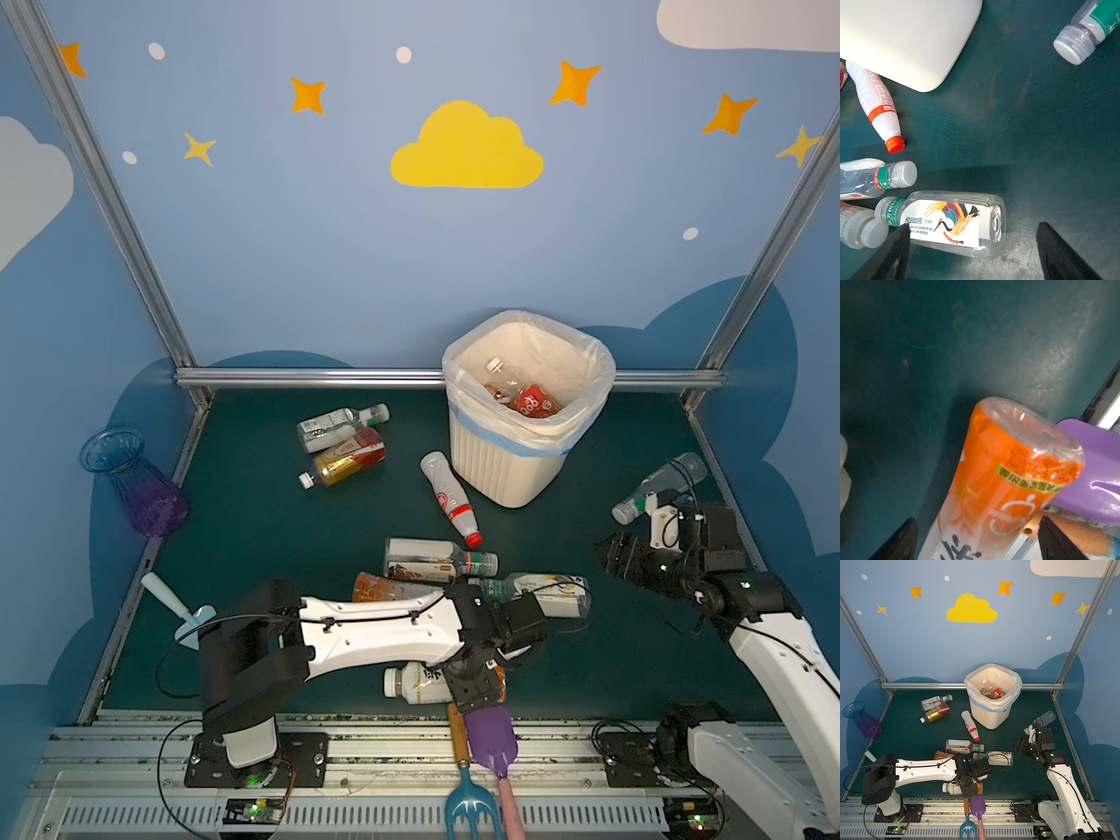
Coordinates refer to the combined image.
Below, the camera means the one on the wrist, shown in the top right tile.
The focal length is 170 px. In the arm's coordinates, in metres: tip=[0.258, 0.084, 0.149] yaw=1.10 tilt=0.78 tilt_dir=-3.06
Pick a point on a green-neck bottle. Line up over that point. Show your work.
Green-neck bottle: at (860, 177)
Going straight down, the gripper lands at: (1017, 197)
Error right in the picture ≈ -0.245 m
Error up in the picture ≈ 0.023 m
Picture right, in the arm's axes = (cos(yaw), sin(yaw)) = (cos(1.10), sin(1.10)) = (0.454, 0.891)
Picture up, in the arm's axes = (-sin(yaw), cos(yaw)) = (-0.891, 0.454)
Move = error right × picture right + error up × picture up = -0.245 × (0.454, 0.891) + 0.023 × (-0.891, 0.454) = (-0.132, -0.208) m
New position = tip + move = (0.258, 0.084) + (-0.132, -0.208) = (0.126, -0.124) m
Length of the move = √((-0.132)² + (-0.208)²) = 0.246 m
Already lined up (within 0.02 m)? 0.246 ≥ 0.02, so no
